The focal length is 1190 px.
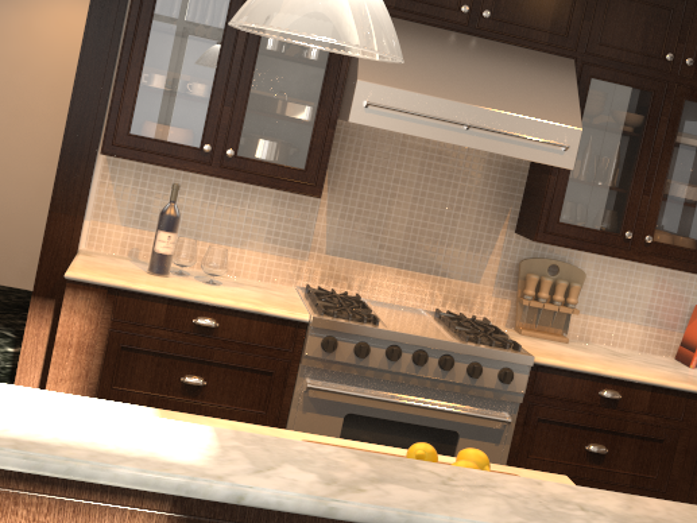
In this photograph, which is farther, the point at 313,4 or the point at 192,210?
the point at 192,210

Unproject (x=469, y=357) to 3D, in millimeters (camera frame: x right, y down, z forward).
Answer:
(480, 379, 4714)

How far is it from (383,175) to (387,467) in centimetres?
315

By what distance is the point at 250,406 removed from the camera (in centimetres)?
468

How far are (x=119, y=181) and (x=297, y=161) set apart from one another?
0.79 m

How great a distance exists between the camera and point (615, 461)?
493 centimetres

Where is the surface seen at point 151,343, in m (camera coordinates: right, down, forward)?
(-0.75, 0.31, 4.58)

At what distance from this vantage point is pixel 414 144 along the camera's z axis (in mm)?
5221

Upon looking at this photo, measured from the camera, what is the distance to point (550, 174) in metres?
5.02

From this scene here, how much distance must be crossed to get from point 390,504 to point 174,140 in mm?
3061

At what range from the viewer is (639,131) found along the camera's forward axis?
5.05 meters

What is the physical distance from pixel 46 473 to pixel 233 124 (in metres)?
3.08

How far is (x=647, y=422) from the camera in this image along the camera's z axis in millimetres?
4917

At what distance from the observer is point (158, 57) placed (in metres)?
4.73

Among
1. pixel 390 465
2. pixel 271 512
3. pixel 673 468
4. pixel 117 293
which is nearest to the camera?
pixel 271 512

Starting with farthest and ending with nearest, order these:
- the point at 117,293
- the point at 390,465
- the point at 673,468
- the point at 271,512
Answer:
the point at 673,468 > the point at 117,293 > the point at 390,465 > the point at 271,512

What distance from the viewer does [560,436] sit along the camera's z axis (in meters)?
4.89

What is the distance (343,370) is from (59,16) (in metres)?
4.69

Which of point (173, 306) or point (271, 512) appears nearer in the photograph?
point (271, 512)

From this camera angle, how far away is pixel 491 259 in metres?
5.35

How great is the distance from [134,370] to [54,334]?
2.23ft

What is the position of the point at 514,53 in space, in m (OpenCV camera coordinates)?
(0.69, -0.86, 4.88)

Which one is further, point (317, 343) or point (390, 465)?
point (317, 343)
